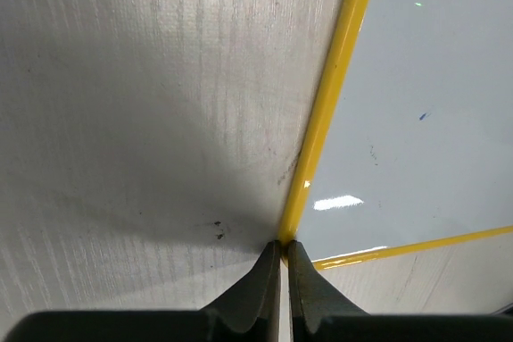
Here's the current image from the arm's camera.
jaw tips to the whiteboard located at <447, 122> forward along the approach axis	0.04 meters.
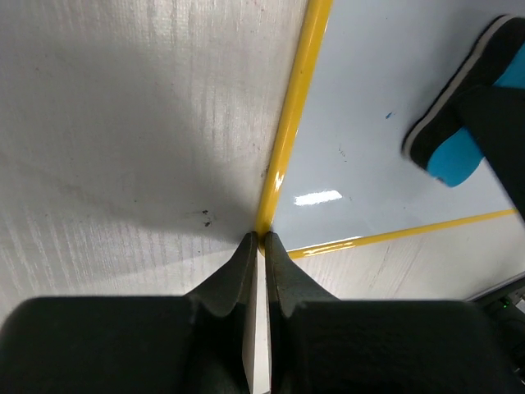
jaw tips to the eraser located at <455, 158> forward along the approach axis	0.03 meters.
